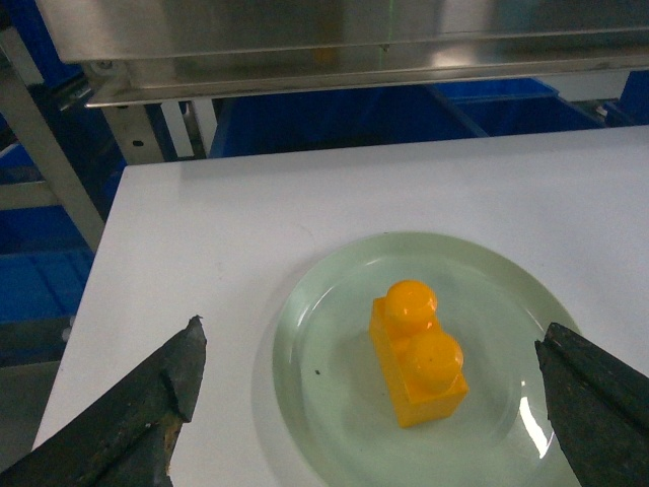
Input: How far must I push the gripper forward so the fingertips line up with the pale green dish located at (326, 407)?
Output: approximately 79 mm
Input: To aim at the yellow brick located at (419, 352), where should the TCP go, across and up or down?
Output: right 32 mm and down 67 mm
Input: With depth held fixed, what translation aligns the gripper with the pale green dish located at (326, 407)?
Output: left 12 mm and down 121 mm
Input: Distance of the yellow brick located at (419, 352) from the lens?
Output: approximately 192 mm
